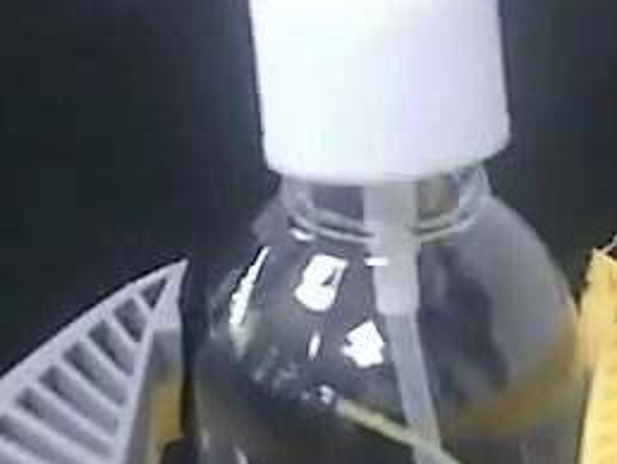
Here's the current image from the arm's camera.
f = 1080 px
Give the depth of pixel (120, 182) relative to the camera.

508 mm

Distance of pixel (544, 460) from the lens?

113 mm

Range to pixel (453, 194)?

111 mm

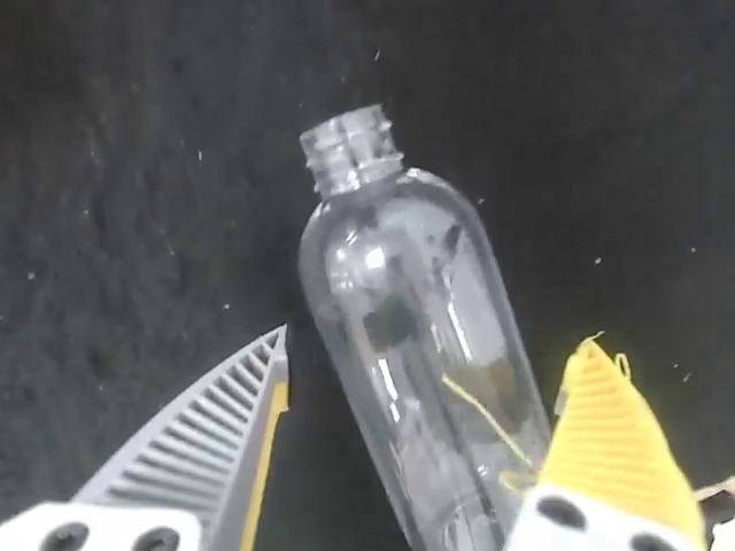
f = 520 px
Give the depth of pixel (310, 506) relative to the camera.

160 mm

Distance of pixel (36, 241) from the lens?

154 mm

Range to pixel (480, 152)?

167 mm

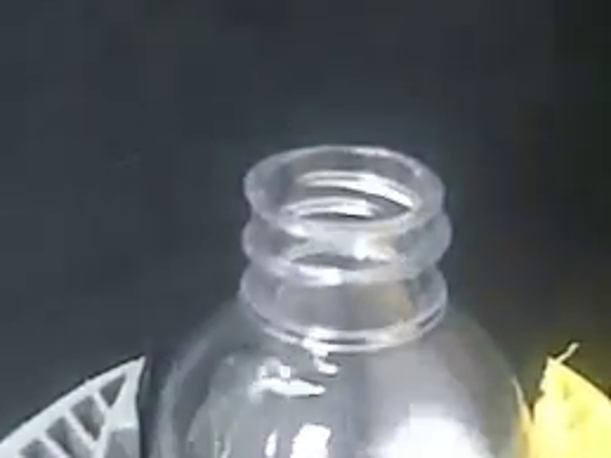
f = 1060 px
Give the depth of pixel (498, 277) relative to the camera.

220 mm

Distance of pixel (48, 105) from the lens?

235 mm

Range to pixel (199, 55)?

231 mm

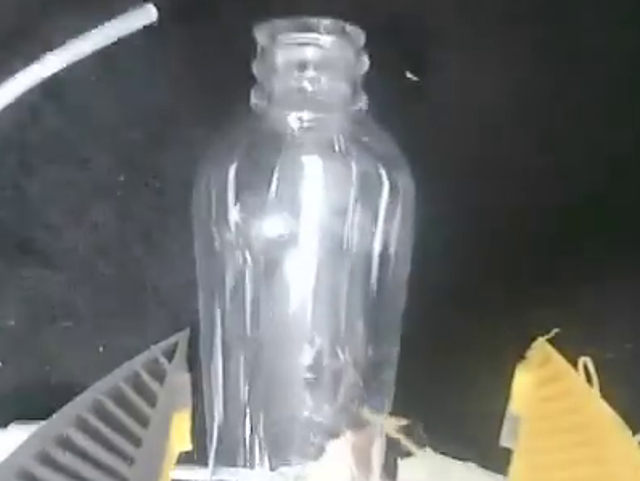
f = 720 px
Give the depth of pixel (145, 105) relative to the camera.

166 mm

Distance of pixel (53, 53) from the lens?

161 mm

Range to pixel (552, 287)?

188 mm

